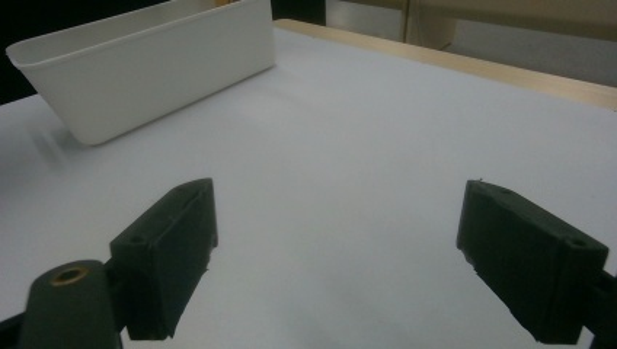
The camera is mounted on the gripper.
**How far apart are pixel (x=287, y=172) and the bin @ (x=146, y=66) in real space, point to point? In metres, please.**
0.195 metres

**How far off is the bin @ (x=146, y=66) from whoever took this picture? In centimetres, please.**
33.0 centimetres

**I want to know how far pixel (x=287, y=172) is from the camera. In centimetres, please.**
28.0 centimetres

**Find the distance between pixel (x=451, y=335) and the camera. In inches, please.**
6.7 inches

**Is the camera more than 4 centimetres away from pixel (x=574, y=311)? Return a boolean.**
true

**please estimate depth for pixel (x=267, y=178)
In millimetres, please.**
277 millimetres

